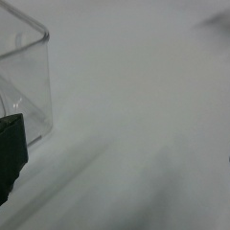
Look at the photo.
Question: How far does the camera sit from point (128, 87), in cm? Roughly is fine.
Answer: The camera is 21 centimetres from point (128, 87).

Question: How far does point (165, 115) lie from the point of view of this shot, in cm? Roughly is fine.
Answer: About 19 centimetres.

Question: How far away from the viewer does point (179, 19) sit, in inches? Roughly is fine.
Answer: 13 inches or so.

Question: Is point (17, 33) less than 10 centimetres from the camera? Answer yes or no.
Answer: no

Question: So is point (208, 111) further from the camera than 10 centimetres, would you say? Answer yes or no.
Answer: yes

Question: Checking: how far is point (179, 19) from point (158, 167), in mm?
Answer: It comes to 280 millimetres.

